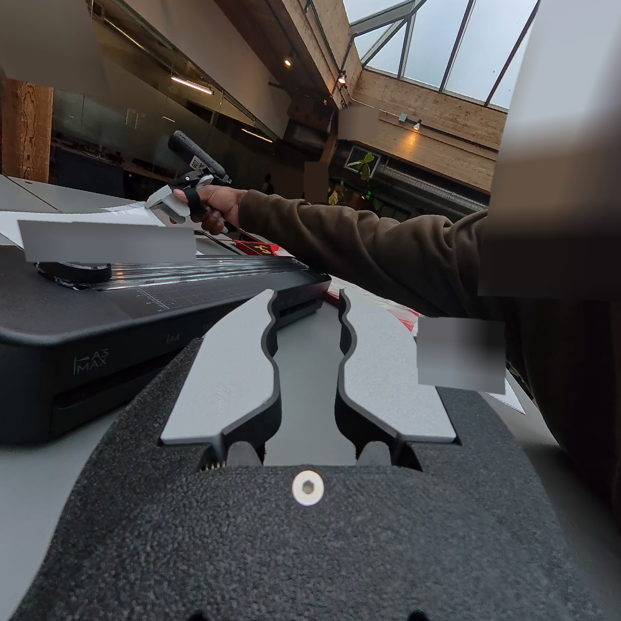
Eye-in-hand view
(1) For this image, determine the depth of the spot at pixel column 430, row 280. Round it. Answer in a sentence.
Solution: Seen from the camera, the spot at pixel column 430, row 280 lies at a depth of 14 inches.
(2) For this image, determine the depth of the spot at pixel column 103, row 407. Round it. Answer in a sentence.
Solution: Seen from the camera, the spot at pixel column 103, row 407 lies at a depth of 6 inches.
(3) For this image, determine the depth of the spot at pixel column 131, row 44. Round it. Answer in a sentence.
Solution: Seen from the camera, the spot at pixel column 131, row 44 lies at a depth of 123 inches.
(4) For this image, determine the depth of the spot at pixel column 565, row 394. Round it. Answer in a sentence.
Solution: Seen from the camera, the spot at pixel column 565, row 394 lies at a depth of 11 inches.
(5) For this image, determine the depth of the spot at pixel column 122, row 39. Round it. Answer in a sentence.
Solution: Seen from the camera, the spot at pixel column 122, row 39 lies at a depth of 119 inches.
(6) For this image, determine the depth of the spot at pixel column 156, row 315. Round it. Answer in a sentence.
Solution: Seen from the camera, the spot at pixel column 156, row 315 lies at a depth of 6 inches.
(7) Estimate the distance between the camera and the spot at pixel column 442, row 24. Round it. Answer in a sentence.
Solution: The spot at pixel column 442, row 24 is at a depth of 163 inches.
